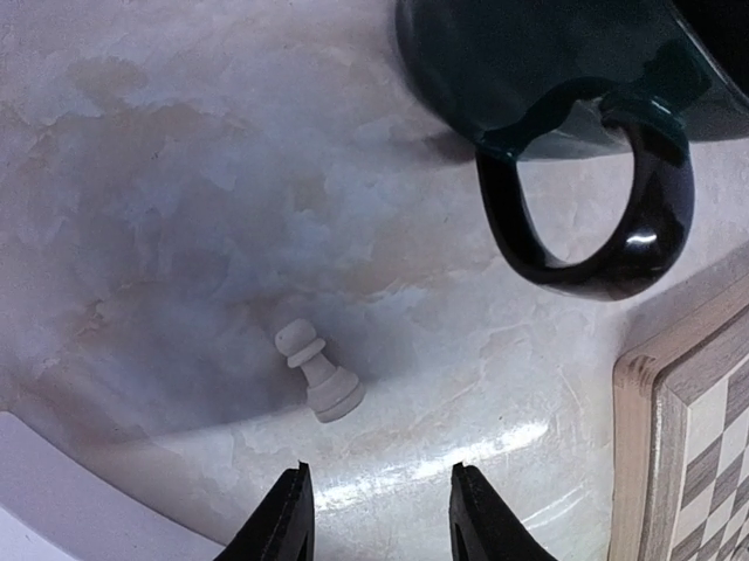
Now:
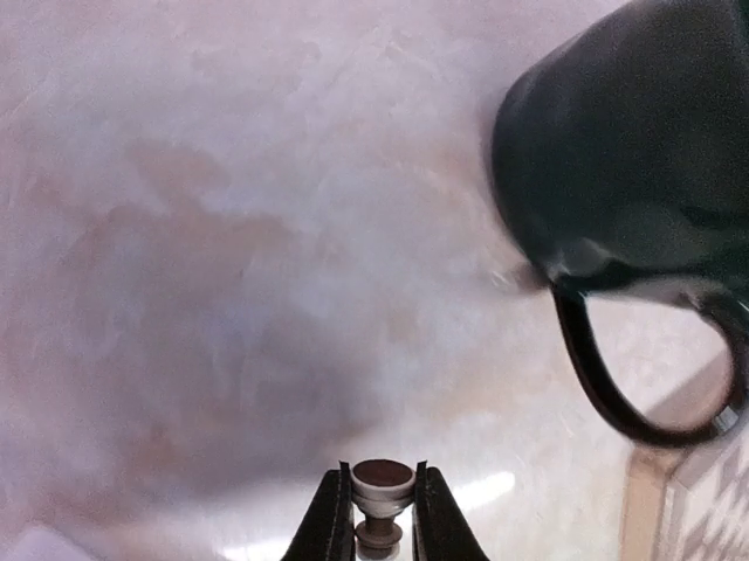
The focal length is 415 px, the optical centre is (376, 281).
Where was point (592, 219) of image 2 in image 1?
[466, 46]
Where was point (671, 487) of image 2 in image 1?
[660, 397]
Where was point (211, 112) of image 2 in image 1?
[134, 29]
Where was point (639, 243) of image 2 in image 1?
[509, 54]
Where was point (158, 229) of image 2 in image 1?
[91, 128]
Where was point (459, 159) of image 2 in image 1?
[365, 35]
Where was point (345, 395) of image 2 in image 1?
[255, 263]
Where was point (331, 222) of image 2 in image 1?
[236, 101]
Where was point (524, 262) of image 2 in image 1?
[447, 129]
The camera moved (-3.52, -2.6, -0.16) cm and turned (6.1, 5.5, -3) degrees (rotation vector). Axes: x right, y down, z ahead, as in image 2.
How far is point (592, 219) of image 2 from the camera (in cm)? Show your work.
Match in image 1: (466, 46)
Lens distortion: too large to triangulate
Estimated depth: about 8.4 cm
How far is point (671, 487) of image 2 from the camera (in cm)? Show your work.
Match in image 1: (660, 397)
Lens distortion: too large to triangulate
Estimated depth: about 12.7 cm
